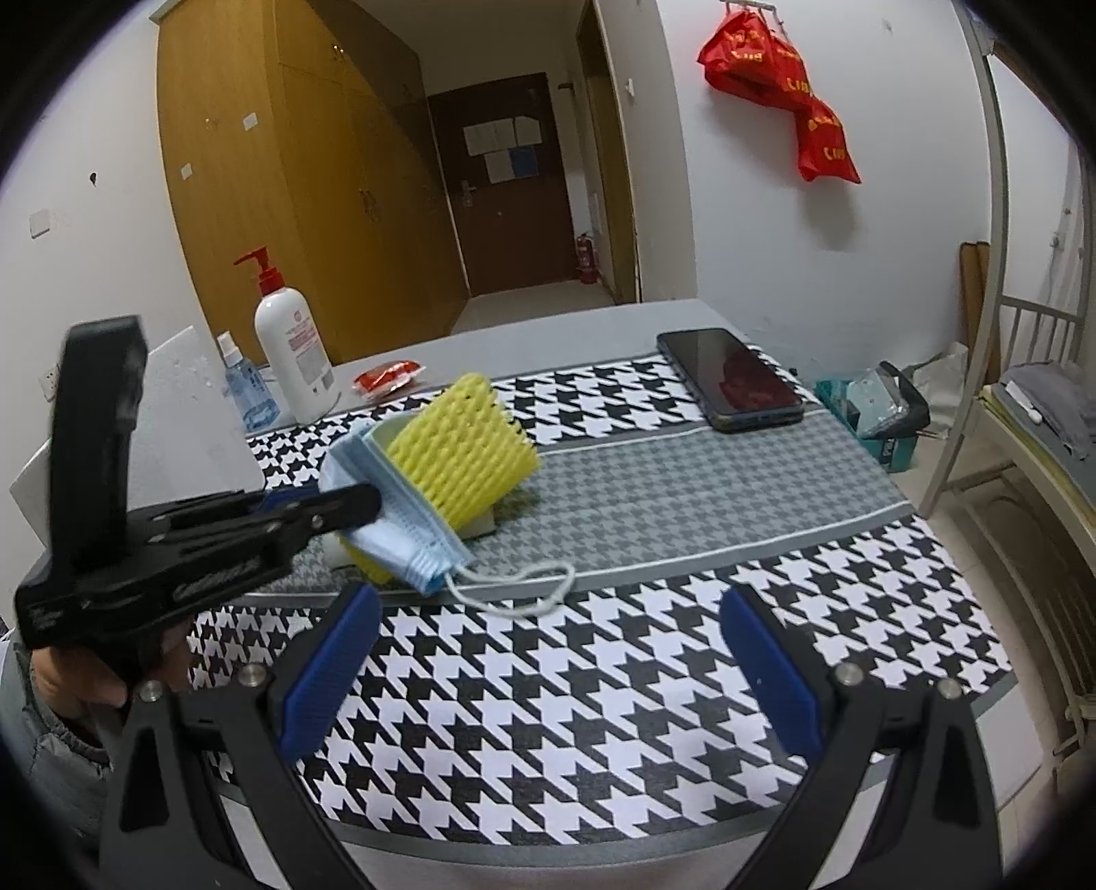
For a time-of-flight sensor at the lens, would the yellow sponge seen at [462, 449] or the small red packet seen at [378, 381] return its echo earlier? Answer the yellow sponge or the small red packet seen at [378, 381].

The yellow sponge

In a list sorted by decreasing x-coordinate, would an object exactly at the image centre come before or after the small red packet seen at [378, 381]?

Before

